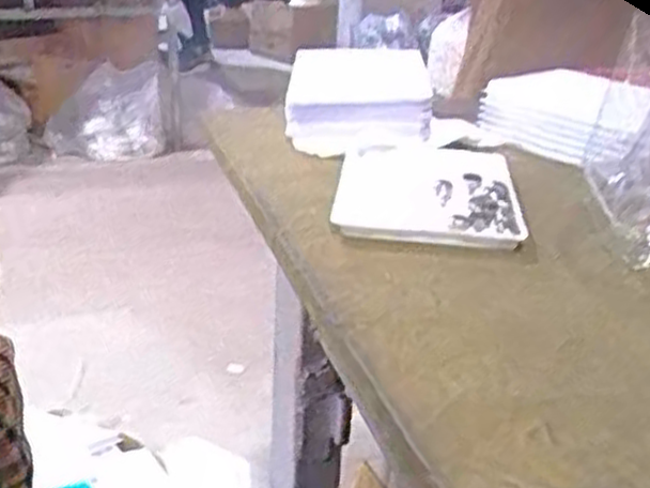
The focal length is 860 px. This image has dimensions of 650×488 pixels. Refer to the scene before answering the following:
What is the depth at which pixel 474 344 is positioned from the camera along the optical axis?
1.109 feet

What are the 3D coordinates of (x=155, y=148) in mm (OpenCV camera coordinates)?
(-564, -318, 2833)

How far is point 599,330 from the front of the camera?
356 millimetres

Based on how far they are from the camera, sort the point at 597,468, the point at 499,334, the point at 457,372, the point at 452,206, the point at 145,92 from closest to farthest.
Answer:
1. the point at 597,468
2. the point at 457,372
3. the point at 499,334
4. the point at 452,206
5. the point at 145,92

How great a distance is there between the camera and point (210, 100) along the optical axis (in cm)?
291.9

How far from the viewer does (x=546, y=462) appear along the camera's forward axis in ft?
0.903

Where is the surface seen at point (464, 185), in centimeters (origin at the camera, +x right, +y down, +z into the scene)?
(7.7, -3.2, 47.8)

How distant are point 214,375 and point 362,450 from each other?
3.153 ft

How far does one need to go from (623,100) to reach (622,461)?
263 mm

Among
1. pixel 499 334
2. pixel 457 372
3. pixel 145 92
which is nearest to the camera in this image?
pixel 457 372

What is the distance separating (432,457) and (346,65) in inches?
14.69

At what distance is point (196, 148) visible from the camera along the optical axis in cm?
281.8

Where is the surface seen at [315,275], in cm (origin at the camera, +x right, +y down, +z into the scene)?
(-0.4, 1.4, 38.7)

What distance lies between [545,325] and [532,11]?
0.525 metres

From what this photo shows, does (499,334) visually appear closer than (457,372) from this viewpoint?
No

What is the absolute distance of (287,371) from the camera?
700 mm

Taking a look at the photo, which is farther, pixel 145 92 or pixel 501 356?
pixel 145 92

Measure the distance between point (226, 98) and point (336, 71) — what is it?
2350 mm

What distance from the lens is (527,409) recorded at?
11.75 inches

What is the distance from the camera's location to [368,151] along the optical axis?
20.95 inches

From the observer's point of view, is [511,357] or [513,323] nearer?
[511,357]

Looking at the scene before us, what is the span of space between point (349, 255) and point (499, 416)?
0.136 meters

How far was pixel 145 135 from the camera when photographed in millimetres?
2836
